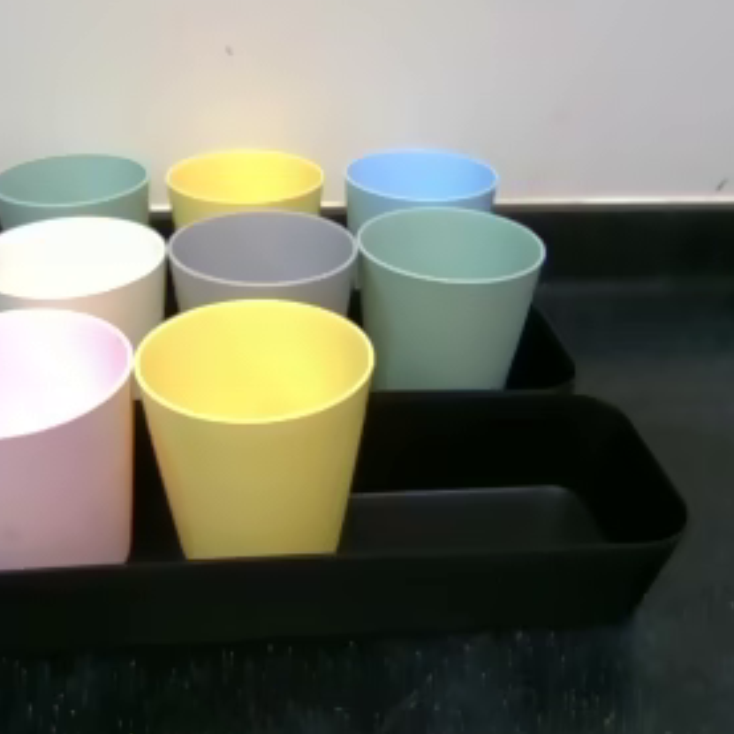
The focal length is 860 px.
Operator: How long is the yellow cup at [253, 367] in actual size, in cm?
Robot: I make the yellow cup at [253, 367] about 9cm.
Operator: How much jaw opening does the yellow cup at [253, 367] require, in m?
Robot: About 0.06m across.
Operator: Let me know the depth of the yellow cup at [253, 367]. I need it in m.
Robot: I'd estimate 0.31m.
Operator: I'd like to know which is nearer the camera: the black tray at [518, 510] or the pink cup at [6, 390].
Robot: The pink cup is nearer the lens.
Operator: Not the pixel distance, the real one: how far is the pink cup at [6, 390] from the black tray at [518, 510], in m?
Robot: roughly 0.20m
